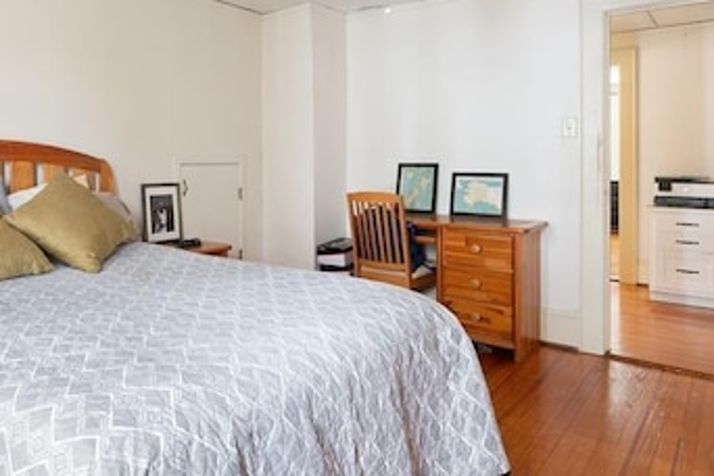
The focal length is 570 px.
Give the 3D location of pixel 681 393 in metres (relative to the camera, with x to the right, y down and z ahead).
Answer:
(1.57, 0.75, 3.46)

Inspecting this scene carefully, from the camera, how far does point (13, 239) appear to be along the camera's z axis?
2102mm

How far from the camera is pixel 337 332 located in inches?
65.0

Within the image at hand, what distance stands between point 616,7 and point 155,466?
12.3ft

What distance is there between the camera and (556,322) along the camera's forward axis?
13.6 feet

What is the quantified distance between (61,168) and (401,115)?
102 inches

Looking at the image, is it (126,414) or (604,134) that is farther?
(604,134)

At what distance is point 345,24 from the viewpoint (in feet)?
14.8

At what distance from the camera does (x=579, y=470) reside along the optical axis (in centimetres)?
256

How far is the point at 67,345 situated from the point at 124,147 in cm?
218

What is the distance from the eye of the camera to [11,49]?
259 cm

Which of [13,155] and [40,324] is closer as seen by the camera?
[40,324]

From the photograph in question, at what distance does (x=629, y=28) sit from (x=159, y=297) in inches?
201

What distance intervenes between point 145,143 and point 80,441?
8.93 feet

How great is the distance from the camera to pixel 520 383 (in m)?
3.46

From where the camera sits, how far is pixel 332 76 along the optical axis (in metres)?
4.43

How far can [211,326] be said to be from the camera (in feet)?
5.27

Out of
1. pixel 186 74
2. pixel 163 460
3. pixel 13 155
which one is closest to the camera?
pixel 163 460

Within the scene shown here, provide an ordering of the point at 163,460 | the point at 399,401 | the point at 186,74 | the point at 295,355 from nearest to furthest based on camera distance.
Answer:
the point at 163,460 → the point at 295,355 → the point at 399,401 → the point at 186,74

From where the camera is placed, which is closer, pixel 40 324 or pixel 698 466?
pixel 40 324

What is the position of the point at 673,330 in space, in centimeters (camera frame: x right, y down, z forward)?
(209, 59, 463)

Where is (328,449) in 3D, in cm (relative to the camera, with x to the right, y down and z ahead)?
(-9, 50, 146)

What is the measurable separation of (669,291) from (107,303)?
16.2ft
